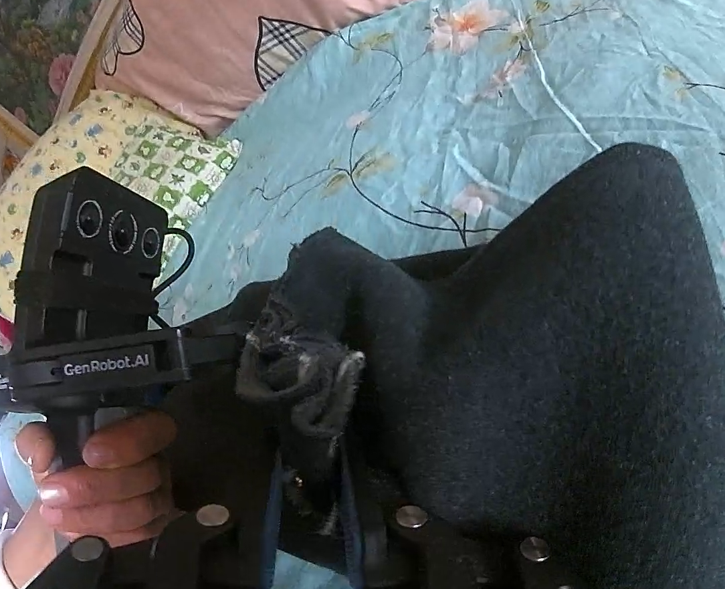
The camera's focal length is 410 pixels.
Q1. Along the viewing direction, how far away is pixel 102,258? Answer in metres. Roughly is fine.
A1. 0.16

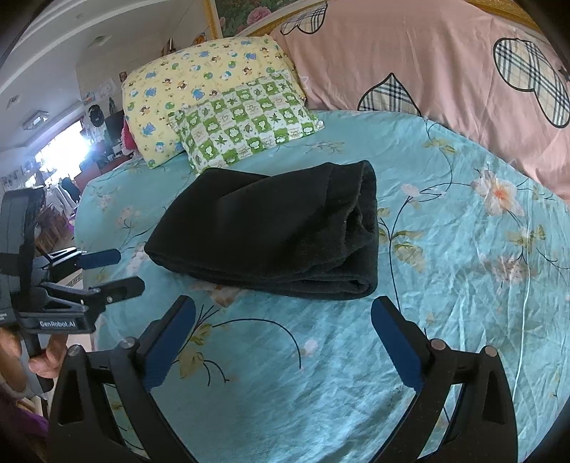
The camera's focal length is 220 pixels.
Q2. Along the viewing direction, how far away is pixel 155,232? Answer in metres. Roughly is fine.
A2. 0.24

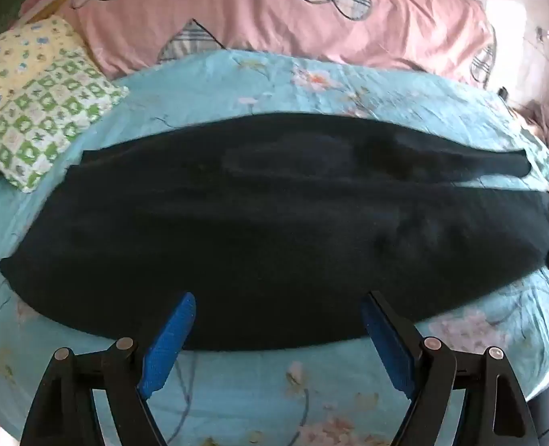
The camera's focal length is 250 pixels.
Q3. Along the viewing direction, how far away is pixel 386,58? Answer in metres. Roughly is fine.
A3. 0.50

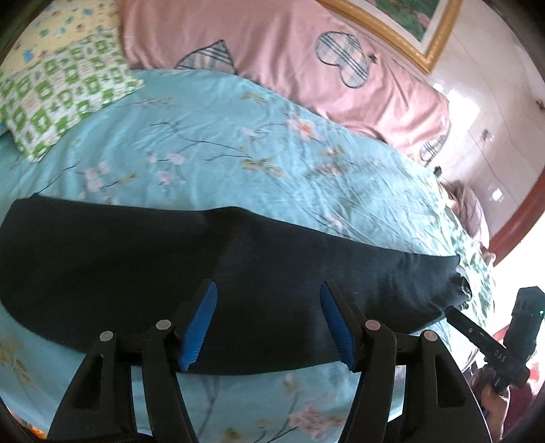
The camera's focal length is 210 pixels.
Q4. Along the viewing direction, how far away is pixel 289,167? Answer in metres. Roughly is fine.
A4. 0.36

